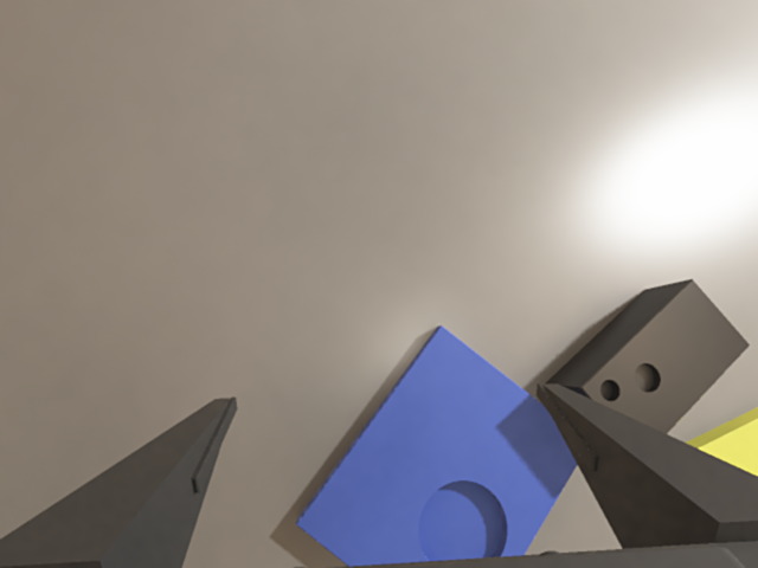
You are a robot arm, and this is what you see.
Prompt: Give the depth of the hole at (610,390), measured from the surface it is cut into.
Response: 0.6cm

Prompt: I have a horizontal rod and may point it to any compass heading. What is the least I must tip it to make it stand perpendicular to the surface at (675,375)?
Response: 90 degrees

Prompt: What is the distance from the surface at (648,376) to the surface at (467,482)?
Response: 10.5cm

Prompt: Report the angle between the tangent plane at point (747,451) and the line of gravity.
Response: 90 degrees

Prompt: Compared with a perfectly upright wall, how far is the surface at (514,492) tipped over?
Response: 90 degrees

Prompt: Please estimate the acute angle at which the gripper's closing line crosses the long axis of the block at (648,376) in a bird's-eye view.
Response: 37 degrees

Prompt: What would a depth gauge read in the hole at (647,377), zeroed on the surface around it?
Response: 0.4cm

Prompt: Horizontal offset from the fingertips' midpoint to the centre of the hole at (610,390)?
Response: 11.7cm

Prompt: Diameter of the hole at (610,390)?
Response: 1.0cm

